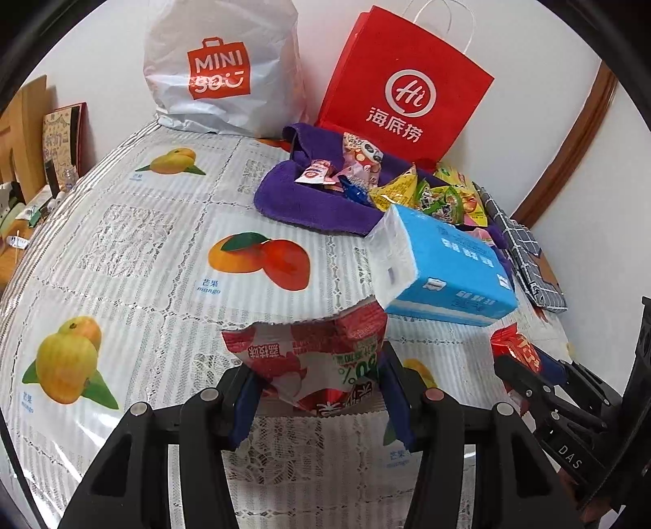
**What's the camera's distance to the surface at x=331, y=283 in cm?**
Roughly 20.3 centimetres.

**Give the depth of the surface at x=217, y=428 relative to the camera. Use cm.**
Roughly 6.3 centimetres.

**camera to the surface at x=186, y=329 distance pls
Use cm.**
Roughly 13.9 centimetres.

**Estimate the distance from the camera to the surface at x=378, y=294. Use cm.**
Roughly 20.6 centimetres.

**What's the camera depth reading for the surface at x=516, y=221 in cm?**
Roughly 54.7 centimetres.

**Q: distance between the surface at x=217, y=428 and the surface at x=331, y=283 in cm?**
Roughly 15.3 centimetres.

